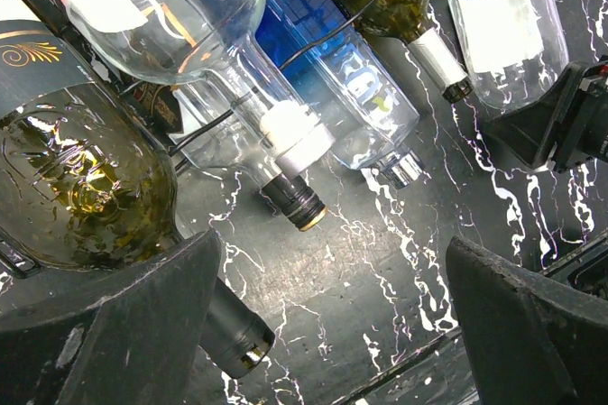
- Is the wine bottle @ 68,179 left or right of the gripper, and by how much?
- I'd say 10 cm to the left.
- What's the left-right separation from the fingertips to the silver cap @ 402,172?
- 6 cm to the right or so.
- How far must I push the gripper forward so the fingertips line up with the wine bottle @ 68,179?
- 2 cm or so.
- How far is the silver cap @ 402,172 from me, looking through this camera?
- 33 cm from the camera.
